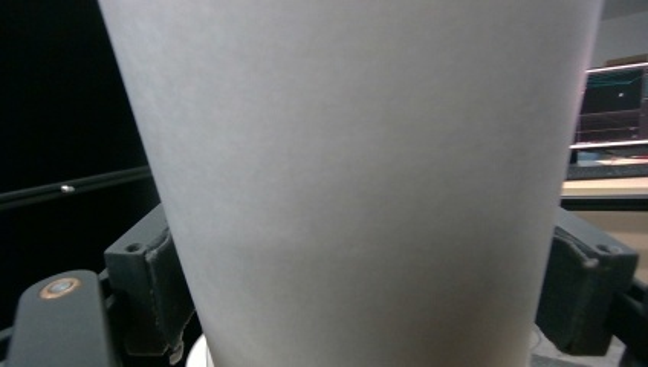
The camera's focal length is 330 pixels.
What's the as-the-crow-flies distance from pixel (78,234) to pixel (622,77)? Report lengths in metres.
Estimated: 2.121 m.

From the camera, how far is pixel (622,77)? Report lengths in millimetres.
Approximately 1415 mm.

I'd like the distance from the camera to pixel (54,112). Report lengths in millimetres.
The camera is 887 mm from pixel (54,112).

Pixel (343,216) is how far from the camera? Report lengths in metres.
The depth is 0.044 m.

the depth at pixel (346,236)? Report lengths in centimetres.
4.5 cm.

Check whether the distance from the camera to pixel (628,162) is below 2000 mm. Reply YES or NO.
YES

